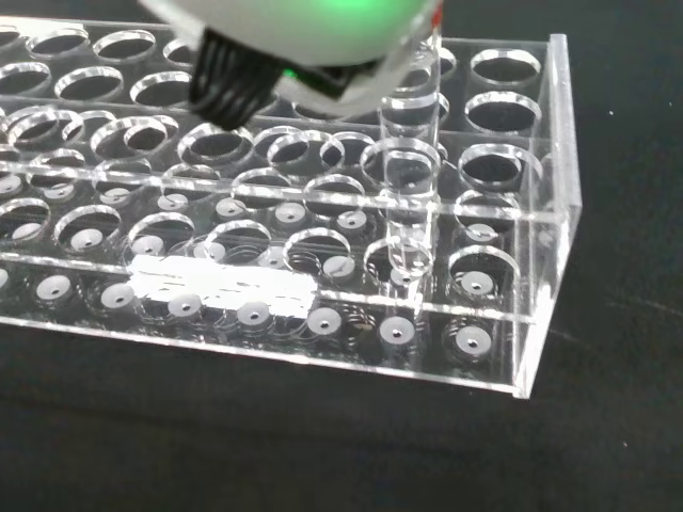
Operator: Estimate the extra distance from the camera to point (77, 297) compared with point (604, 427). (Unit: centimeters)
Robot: approx. 4.1 cm
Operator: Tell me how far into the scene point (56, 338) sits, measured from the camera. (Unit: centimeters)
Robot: approx. 21.2 cm
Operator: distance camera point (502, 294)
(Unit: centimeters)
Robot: approx. 21.6 cm
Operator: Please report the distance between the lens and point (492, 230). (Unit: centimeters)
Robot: approx. 23.9 cm
